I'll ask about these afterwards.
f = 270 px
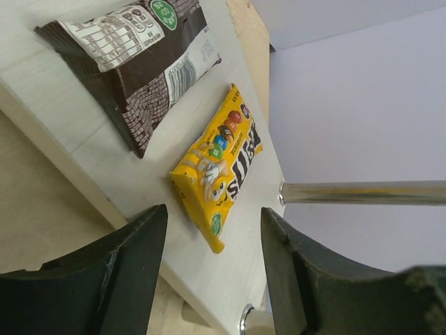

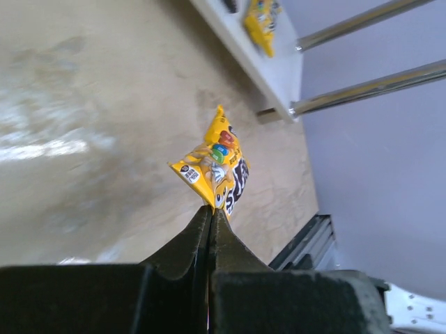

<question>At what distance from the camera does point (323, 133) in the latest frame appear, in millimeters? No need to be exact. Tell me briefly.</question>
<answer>Depth: 705mm.</answer>
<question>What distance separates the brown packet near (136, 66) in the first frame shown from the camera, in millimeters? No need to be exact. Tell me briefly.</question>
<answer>113mm.</answer>
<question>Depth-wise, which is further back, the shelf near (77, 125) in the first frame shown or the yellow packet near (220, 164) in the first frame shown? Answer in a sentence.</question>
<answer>I'd go with the yellow packet.</answer>
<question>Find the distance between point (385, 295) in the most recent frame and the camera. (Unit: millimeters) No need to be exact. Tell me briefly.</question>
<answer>Looks like 412mm.</answer>
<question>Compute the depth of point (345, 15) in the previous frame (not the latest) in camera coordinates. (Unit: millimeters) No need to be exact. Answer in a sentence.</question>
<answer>The camera is 483mm from point (345, 15) in the previous frame (not the latest).</answer>
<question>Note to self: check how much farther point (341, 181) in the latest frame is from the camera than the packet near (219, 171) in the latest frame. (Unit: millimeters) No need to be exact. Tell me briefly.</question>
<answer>Something like 550mm.</answer>
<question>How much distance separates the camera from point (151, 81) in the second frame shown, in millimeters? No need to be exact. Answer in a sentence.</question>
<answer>Point (151, 81) in the second frame shown sits about 304mm away.</answer>
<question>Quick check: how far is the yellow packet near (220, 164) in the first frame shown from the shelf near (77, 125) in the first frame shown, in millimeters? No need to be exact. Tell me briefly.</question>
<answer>Around 80mm, point to point.</answer>
